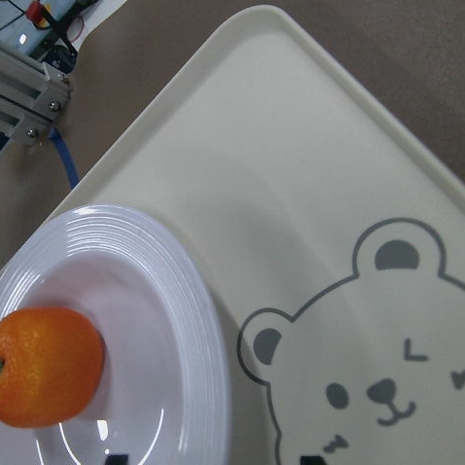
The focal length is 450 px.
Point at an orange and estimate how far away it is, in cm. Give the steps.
Pixel: (42, 362)
Opposite edges: (41, 307), (41, 426)
Size in pixels = 426 - 307 = 119 px
True size ≈ 6.5 cm
Depth = focal length * true size / size in pixels = 450 * 6.5 / 119 = 24.6 cm
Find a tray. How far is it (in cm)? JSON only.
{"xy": [305, 204], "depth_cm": 21.9}
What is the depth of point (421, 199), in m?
0.185
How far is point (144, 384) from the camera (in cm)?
24.8
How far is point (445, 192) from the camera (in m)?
0.181
